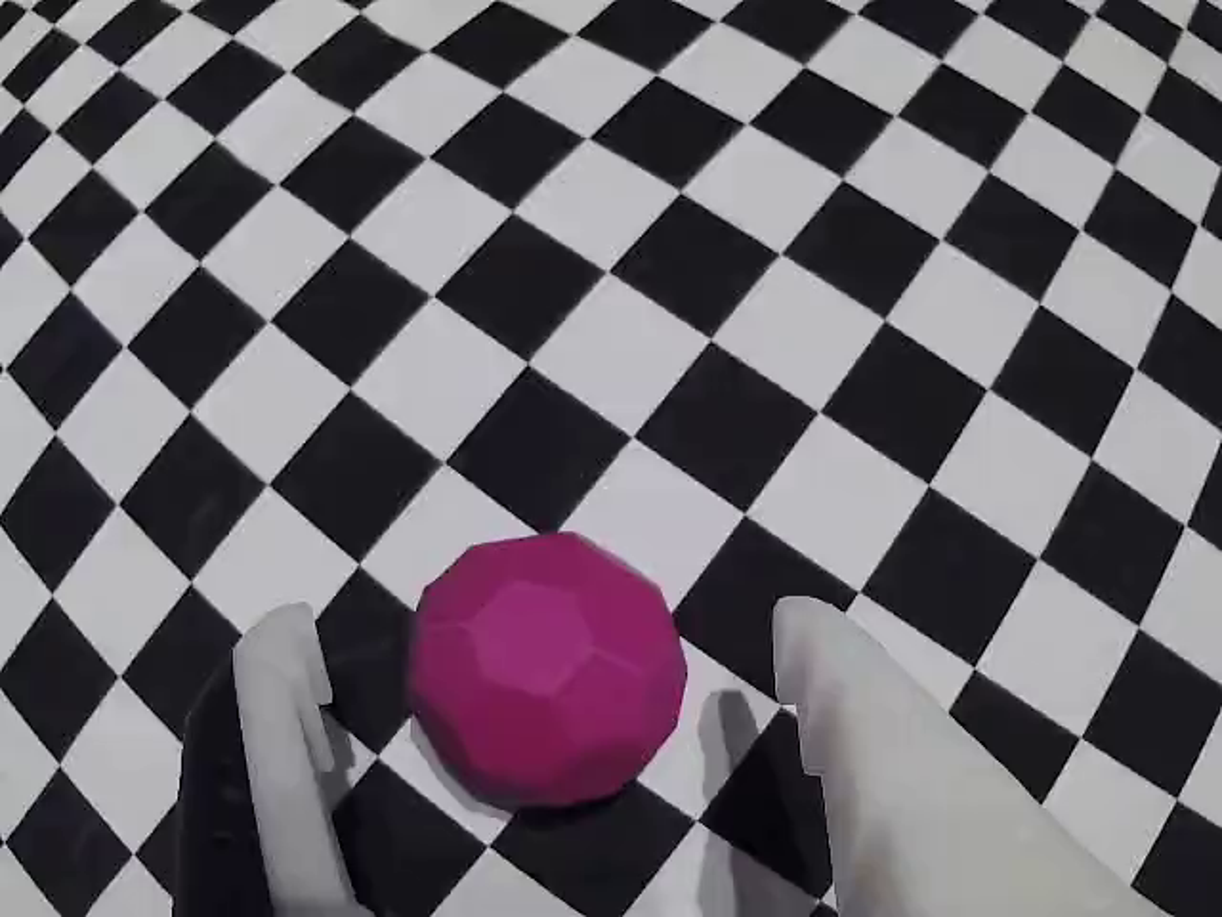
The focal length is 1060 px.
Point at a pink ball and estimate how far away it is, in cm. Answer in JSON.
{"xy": [552, 671], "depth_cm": 10.9}
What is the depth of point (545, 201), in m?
0.169
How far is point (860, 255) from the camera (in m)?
0.169
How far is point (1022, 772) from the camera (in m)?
0.137
